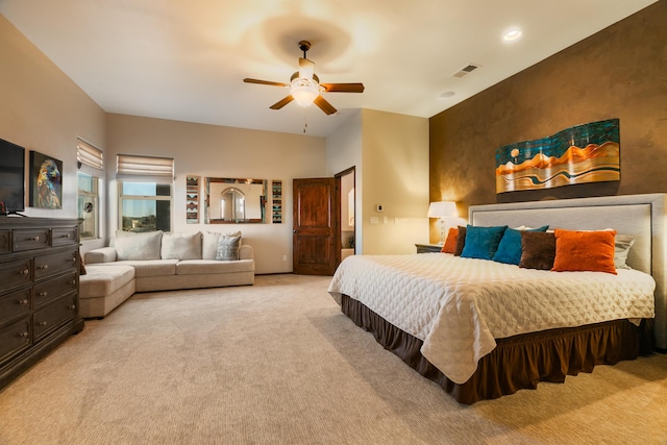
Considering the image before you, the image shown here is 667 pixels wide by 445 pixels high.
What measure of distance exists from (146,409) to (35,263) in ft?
5.17

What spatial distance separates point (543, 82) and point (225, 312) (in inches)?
185

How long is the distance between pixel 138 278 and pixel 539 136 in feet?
19.2

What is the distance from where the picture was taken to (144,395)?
179cm

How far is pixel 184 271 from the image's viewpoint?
4.55 meters

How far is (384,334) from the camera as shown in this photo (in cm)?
252

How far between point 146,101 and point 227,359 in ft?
14.4

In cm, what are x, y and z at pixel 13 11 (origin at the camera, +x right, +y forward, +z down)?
(-296, 263, -194)

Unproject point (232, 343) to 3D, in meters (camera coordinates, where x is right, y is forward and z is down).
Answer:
(-0.91, 2.57, 1.09)

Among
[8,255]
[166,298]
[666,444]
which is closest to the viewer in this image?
[666,444]

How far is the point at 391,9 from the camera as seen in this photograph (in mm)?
2582

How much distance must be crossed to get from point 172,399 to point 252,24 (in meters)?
3.19

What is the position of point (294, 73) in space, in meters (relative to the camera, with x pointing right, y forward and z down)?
(-0.46, 3.35, -1.76)

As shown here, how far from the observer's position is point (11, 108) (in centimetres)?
287

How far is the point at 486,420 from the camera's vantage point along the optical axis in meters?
1.56

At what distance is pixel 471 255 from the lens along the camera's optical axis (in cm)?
333

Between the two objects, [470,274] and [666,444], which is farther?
[470,274]

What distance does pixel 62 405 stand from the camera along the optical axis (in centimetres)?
169

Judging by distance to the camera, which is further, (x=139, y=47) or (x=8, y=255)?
(x=139, y=47)

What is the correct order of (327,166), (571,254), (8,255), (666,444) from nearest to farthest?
(666,444)
(8,255)
(571,254)
(327,166)

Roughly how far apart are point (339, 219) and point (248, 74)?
3.12 metres

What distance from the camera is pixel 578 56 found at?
10.00 ft

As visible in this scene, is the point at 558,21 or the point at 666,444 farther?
the point at 558,21
